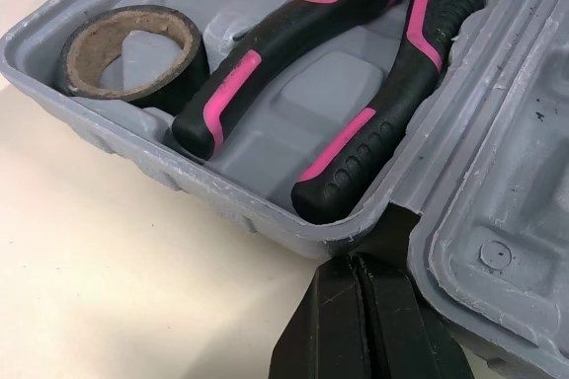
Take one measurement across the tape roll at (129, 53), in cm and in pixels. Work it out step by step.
Physical size ≈ 4.2 cm
Opposite edges: (67, 41), (207, 68)
Size in pixels = √((207 - 67)² + (68 - 41)²) = 143 px
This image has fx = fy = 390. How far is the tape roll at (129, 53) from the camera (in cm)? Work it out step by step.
Depth = focal length · physical size / size in pixels = 390 · 4.2 / 143 = 11.5 cm
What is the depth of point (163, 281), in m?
0.108
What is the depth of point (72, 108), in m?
0.098
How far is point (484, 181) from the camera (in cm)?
9.4
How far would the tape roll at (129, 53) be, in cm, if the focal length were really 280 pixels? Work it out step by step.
Depth = focal length · physical size / size in pixels = 280 · 4.2 / 143 = 8.2 cm
